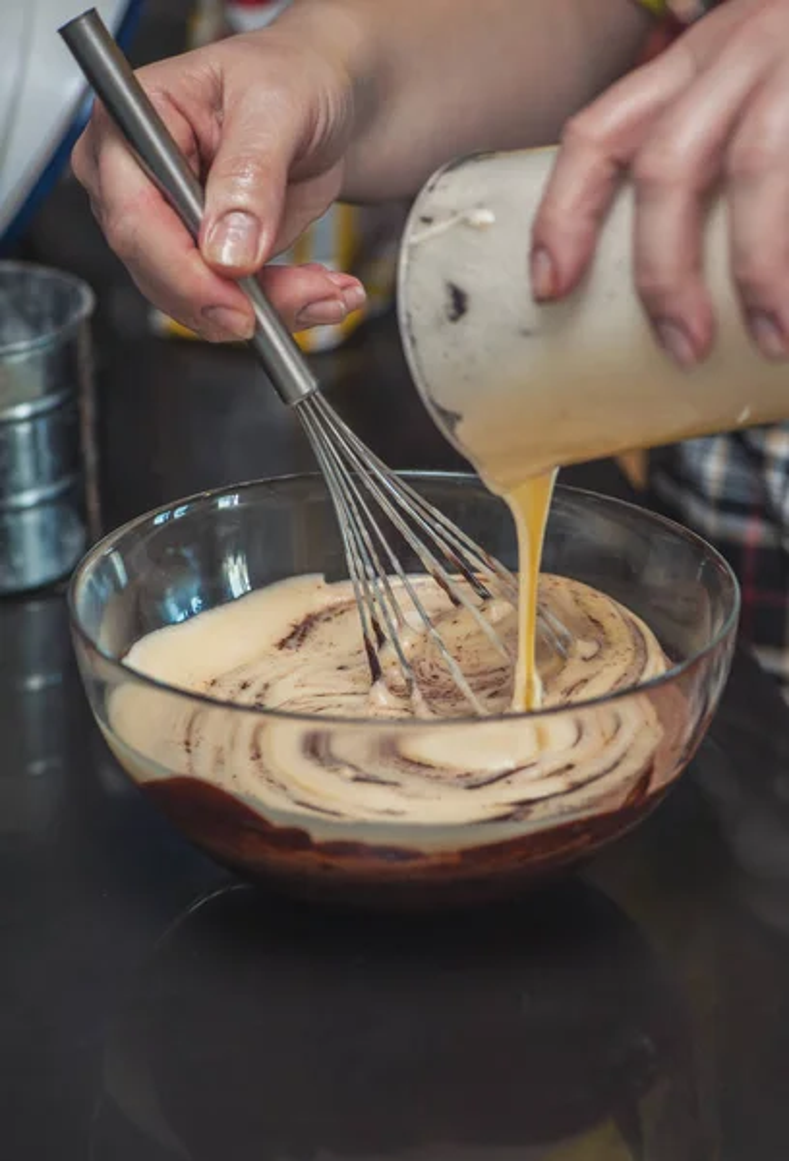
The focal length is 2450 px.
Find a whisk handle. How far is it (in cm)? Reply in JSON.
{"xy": [176, 186], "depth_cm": 77.6}
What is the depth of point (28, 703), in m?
0.85
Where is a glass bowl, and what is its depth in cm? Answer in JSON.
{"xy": [395, 840], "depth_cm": 67.3}
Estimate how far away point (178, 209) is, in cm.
78.2
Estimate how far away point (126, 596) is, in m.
0.80
